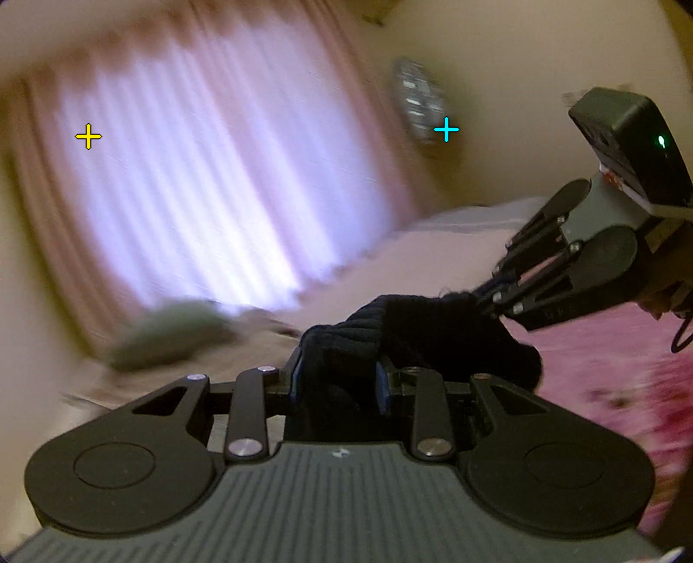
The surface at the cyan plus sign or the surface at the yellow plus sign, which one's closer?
the surface at the yellow plus sign
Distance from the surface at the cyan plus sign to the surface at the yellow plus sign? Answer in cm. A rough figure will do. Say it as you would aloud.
two hundred forty centimetres
